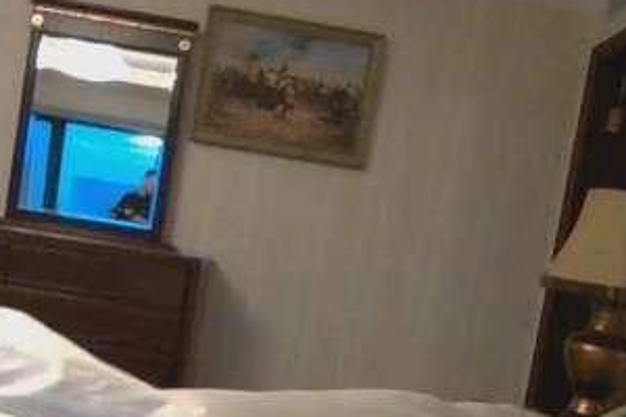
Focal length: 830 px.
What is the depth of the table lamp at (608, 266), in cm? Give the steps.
Actual size ≈ 57.5 cm
Opposite edges: (598, 191), (625, 377)
Apparent size = √((625 - 598)² + (377 - 191)²) = 188 px
Depth = focal length · actual size / apparent size = 830 · 57.5 / 188 = 253.9 cm
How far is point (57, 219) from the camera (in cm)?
367.5
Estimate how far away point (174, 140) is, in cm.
367.6
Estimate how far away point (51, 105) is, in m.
3.634
